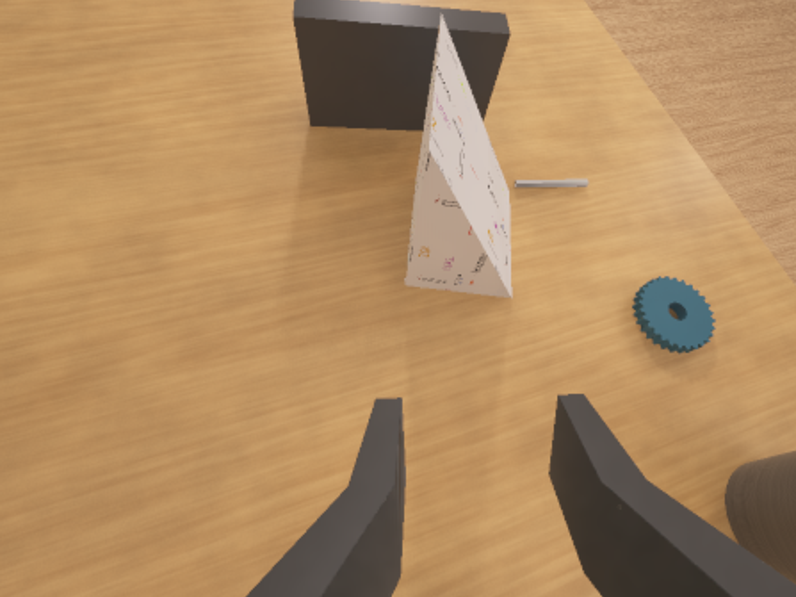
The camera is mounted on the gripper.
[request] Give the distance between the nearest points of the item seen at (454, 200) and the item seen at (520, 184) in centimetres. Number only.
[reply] 0.6
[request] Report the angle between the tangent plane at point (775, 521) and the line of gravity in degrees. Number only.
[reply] 7
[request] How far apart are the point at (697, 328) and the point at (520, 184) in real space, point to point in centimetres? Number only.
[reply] 16.5
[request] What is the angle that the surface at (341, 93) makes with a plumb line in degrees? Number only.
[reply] 0
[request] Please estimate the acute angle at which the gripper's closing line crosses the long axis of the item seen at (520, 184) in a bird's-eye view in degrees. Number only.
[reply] 6
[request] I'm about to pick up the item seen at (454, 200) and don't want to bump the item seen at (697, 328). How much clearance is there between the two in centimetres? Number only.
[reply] 9.0
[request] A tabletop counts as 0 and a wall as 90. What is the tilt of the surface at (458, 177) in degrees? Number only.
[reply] 60
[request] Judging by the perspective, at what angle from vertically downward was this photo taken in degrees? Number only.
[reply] 24
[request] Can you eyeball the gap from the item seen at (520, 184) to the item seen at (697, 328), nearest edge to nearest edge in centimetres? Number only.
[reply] 9.3
